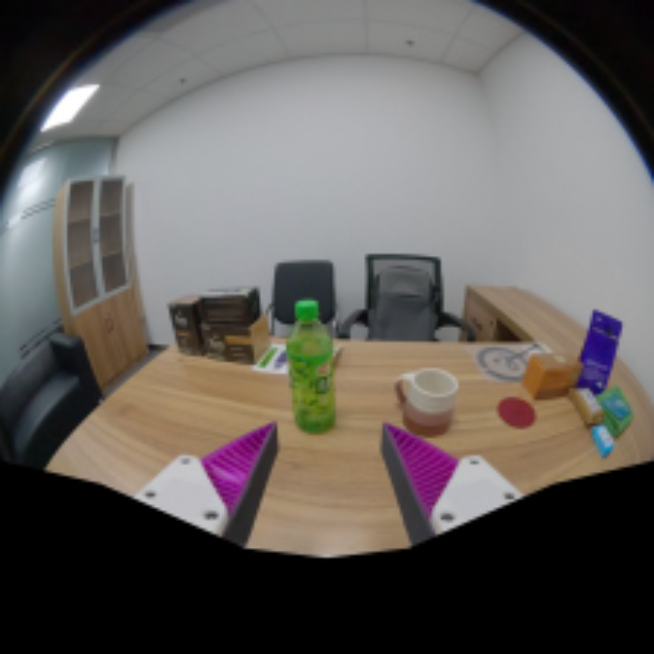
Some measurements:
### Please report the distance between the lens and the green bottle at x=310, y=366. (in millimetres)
386 millimetres

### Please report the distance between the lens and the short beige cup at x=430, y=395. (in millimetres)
376 millimetres

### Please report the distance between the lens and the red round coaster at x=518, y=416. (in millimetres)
400 millimetres

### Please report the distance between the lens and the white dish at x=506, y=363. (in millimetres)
574 millimetres

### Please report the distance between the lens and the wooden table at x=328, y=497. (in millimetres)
310 millimetres

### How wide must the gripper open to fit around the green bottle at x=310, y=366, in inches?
2.7 inches

